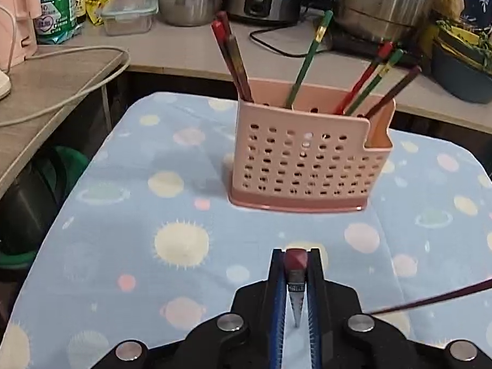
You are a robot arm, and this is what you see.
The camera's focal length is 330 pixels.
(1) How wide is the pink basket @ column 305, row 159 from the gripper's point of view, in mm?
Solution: 179 millimetres
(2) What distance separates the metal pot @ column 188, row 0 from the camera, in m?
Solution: 0.74 metres
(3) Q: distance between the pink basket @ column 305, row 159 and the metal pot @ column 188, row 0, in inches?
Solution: 25 inches
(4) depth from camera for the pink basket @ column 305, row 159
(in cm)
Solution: 37 centimetres
